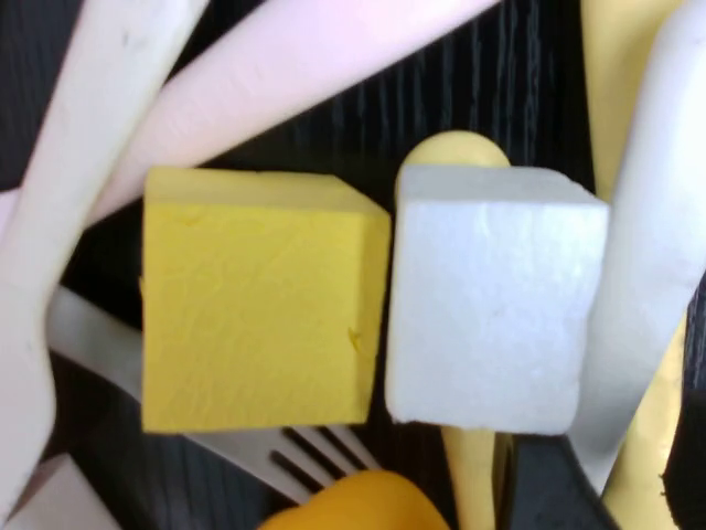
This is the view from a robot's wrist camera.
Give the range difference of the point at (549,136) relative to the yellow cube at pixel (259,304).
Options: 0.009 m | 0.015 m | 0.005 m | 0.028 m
0.028 m
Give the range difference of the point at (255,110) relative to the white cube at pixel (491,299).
0.021 m
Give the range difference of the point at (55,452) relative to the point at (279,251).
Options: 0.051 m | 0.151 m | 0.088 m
0.051 m
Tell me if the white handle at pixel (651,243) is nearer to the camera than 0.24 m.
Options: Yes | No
Yes
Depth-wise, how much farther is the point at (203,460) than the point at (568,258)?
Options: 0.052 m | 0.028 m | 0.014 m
0.052 m
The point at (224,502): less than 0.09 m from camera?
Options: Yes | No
No
